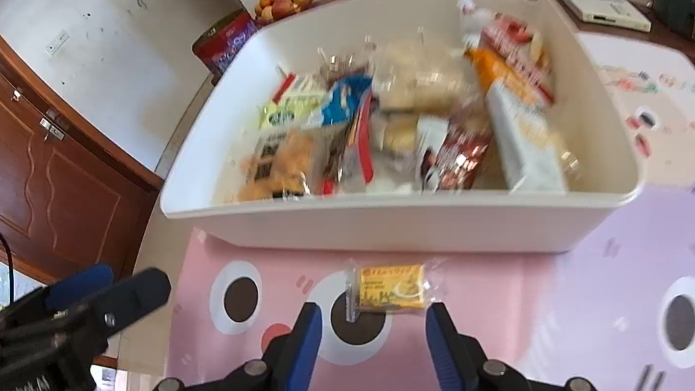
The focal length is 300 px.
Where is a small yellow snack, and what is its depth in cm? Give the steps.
Location: (384, 287)
Edge pixels: (358, 286), (427, 286)
Apparent size = 427 - 358 = 69 px
Actual size ≈ 4.3 cm
Distance from the camera = focal length * actual size / apparent size = 300 * 4.3 / 69 = 18.7 cm
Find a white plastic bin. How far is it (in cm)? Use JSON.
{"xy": [468, 220], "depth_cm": 13.7}
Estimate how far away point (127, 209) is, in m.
1.493
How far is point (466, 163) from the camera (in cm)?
18.0
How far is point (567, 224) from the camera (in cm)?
12.5
